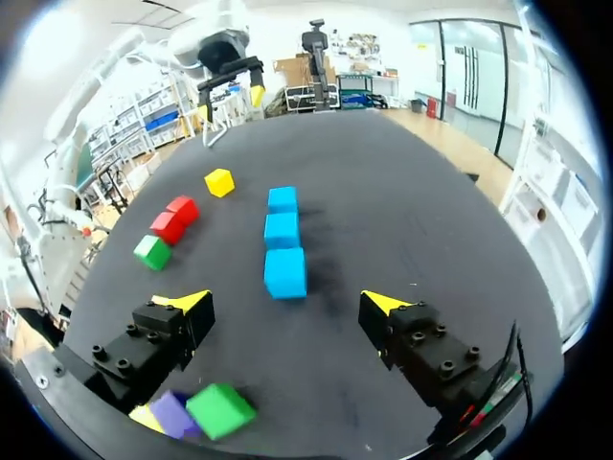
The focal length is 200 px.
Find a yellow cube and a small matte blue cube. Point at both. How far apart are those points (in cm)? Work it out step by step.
Yellow cube: pixel (220, 182), depth ≈ 28.2 cm
Small matte blue cube: pixel (285, 264), depth ≈ 15.3 cm
Difference in the image plane ≈ 13.6 cm
Depth difference = 28.2 − 15.3 = 12.9 cm
Distance = √(difference in the image plane² + depth difference²) = √(13.6² + 12.9²) = 18.7 cm
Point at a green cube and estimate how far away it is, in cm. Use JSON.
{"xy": [151, 249], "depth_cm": 18.8}
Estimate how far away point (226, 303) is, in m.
0.165
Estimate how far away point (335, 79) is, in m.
2.912
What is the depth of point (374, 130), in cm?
42.2
